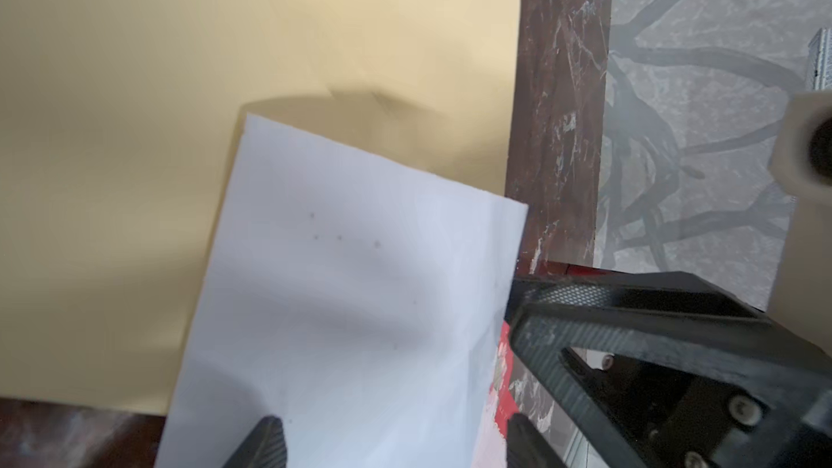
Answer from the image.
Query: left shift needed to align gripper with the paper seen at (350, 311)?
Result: Yes.
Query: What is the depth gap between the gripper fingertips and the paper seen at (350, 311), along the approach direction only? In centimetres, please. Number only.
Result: 2.9
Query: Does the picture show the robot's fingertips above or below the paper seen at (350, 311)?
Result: Below.
